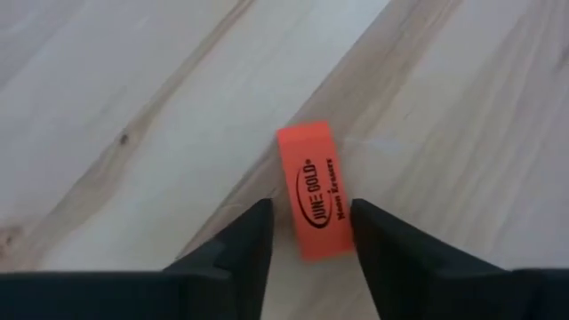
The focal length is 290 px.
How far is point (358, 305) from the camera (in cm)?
10.4
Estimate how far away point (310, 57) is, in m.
0.11
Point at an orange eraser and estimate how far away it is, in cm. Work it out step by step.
Pixel: (311, 164)
Edge pixels: (302, 124), (330, 255)
Size in the image = sqrt((330 - 302)^2 + (255 - 124)^2) = 134 px
Actual size: about 4.7 cm
Depth = focal length * actual size / size in the image = 290 * 4.7 / 134 = 10.2 cm
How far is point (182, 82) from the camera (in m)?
0.11
